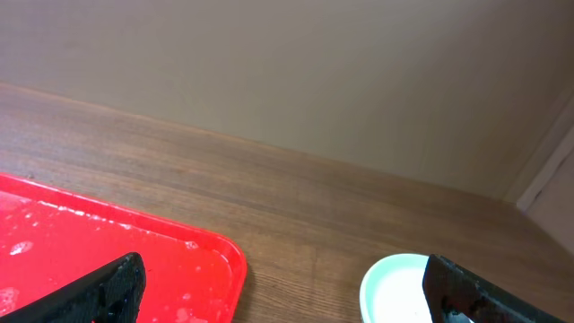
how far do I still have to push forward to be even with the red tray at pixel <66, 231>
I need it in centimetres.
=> 17.4 centimeters.
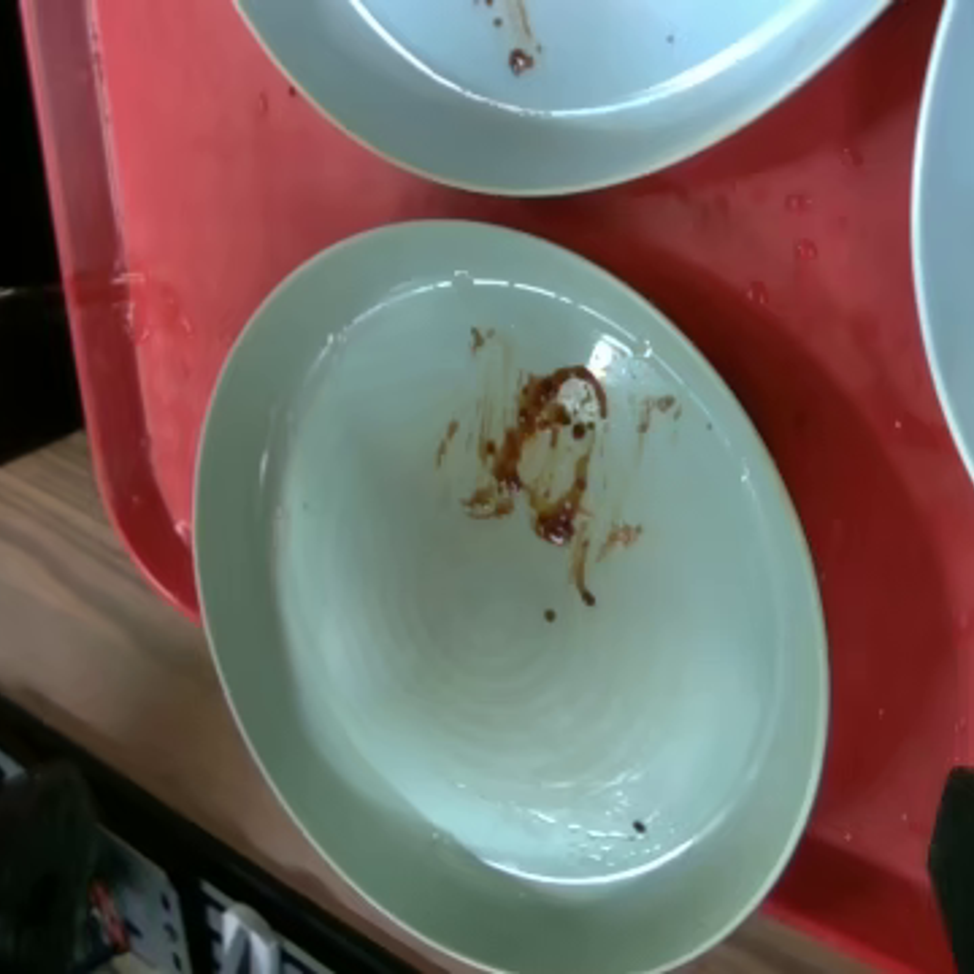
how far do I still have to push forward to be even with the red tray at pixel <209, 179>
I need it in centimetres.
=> 19.9 centimeters.
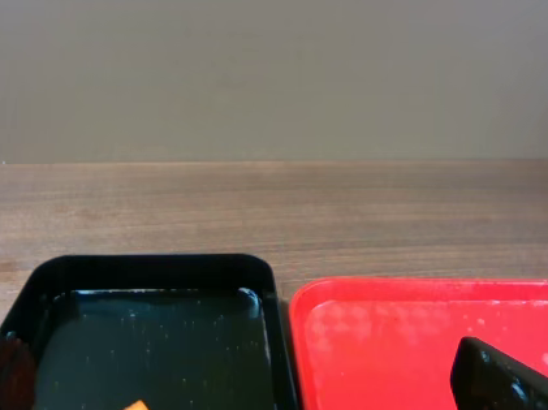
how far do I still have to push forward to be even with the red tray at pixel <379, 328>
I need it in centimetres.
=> 18.9 centimeters.
